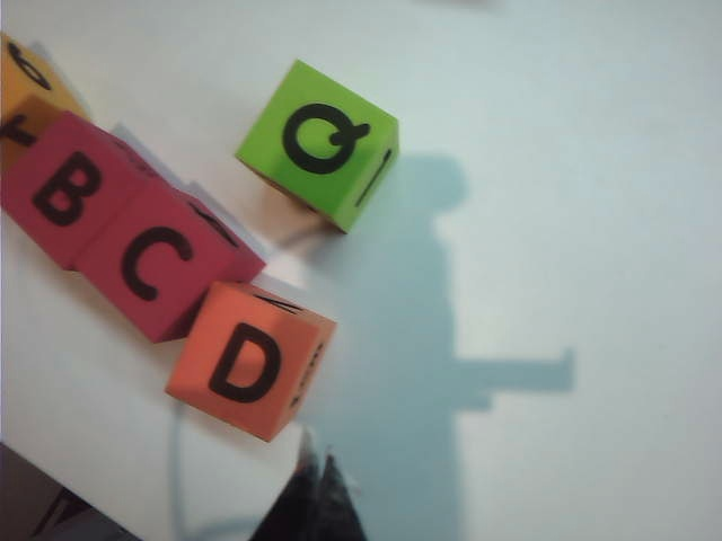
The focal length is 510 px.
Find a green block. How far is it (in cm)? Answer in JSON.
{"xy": [322, 143], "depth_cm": 21.6}
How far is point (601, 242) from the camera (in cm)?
25.4
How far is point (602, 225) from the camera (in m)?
0.255
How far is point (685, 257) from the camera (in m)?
0.251
